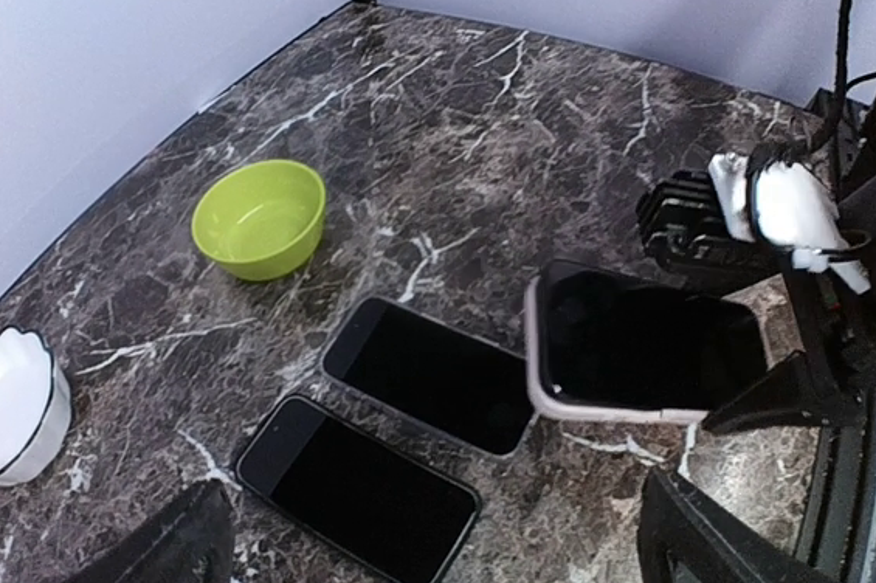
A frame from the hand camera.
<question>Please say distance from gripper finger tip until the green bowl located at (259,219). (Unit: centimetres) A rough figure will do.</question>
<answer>about 40 centimetres</answer>
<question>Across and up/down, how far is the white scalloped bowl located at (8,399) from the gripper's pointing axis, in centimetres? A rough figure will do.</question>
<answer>left by 36 centimetres / down by 18 centimetres</answer>
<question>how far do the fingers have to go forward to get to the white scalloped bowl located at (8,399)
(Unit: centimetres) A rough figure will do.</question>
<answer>about 19 centimetres</answer>
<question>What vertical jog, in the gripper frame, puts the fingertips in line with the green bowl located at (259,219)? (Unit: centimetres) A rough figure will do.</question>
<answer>down by 9 centimetres</answer>
